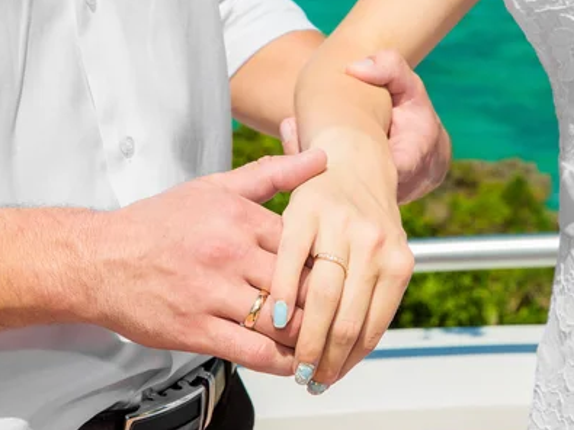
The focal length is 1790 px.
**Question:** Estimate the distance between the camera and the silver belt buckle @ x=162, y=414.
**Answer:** Around 1.14 m

